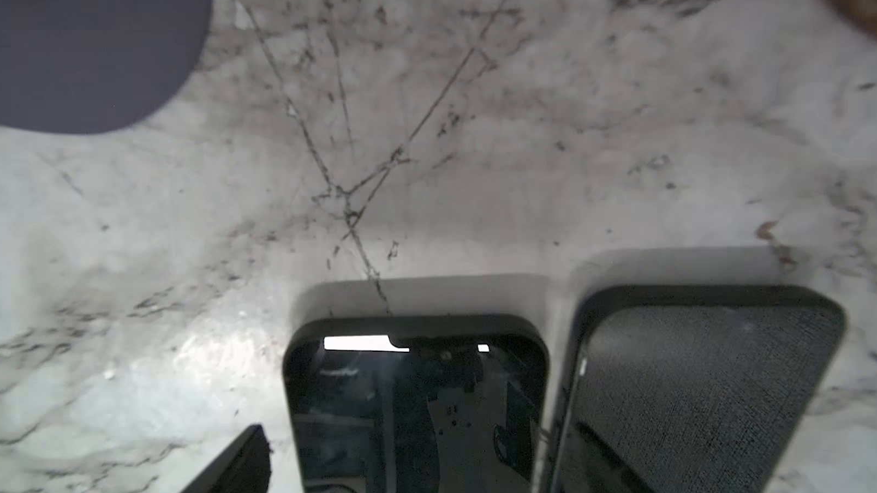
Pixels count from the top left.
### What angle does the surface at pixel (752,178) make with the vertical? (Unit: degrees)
About 90°

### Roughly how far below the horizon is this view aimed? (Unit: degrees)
About 67°

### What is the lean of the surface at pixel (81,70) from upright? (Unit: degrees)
About 87°

